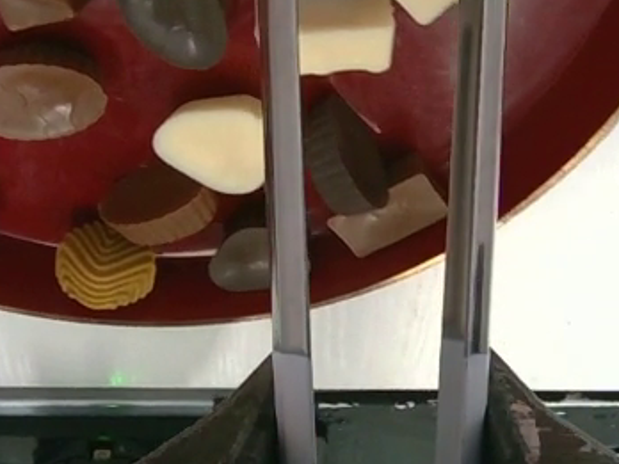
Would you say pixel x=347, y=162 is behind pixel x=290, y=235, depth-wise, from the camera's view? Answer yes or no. Yes
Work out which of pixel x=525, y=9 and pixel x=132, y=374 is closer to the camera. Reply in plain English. pixel x=525, y=9
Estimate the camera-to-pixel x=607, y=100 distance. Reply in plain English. Maybe 21.5 cm.
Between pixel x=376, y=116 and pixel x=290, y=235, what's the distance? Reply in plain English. Estimated: 14.8 cm.
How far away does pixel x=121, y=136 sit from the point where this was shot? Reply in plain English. It's roughly 24.9 cm from the lens.
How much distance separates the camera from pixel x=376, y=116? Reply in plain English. That's 24.4 cm.
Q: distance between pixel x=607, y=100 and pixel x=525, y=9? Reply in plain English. Estimated: 3.5 cm.
